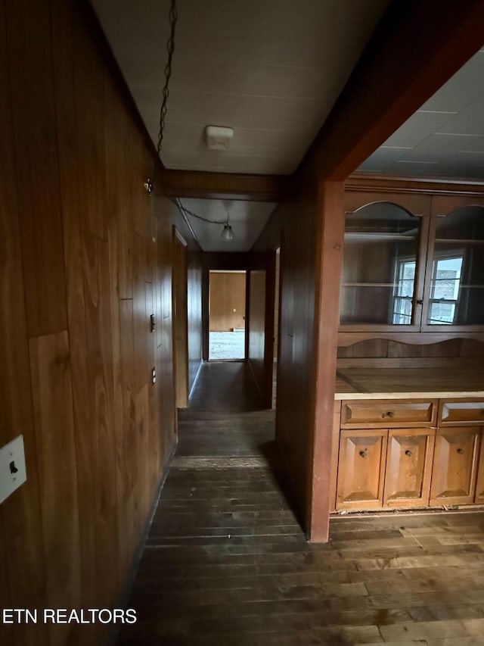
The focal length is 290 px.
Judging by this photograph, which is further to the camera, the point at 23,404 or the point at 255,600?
the point at 255,600

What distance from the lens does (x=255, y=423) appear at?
3256 millimetres

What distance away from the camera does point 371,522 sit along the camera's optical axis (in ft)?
6.23

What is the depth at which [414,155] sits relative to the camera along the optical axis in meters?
1.76

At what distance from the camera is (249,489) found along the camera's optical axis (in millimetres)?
2186

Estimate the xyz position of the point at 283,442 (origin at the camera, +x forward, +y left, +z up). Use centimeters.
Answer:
(254, -37, -106)

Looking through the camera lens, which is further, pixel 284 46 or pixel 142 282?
pixel 142 282

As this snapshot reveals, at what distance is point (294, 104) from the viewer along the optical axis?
4.23ft

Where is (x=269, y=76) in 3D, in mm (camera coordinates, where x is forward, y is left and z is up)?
(1128, -108, 966)

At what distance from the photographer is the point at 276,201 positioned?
7.51 ft

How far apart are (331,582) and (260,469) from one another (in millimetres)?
999

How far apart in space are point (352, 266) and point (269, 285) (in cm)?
162

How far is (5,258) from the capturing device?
2.04ft

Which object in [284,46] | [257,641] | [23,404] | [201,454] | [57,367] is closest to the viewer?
[23,404]

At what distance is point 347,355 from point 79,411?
77.8 inches

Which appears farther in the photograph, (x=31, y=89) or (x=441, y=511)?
(x=441, y=511)

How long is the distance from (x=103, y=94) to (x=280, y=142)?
931 mm

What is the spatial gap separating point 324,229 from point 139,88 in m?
1.06

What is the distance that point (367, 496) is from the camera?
1924 millimetres

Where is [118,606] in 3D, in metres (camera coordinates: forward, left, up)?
(1.28, 0.55, -1.26)

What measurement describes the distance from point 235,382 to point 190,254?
6.96 feet

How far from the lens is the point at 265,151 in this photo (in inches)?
68.0

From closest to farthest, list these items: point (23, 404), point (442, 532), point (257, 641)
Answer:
point (23, 404)
point (257, 641)
point (442, 532)
